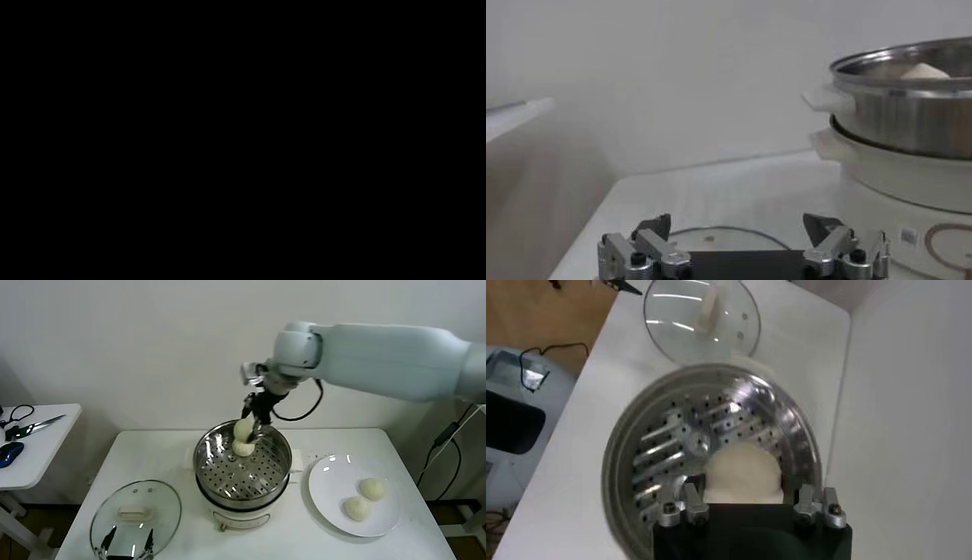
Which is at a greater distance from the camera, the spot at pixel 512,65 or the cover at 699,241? spot at pixel 512,65
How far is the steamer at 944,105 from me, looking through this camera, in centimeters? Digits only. 28.6
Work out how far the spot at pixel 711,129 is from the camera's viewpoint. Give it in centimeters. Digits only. 72.8
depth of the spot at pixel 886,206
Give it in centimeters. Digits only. 36.3
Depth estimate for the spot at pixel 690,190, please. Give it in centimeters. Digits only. 64.5
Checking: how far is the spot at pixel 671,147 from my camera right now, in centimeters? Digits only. 73.8
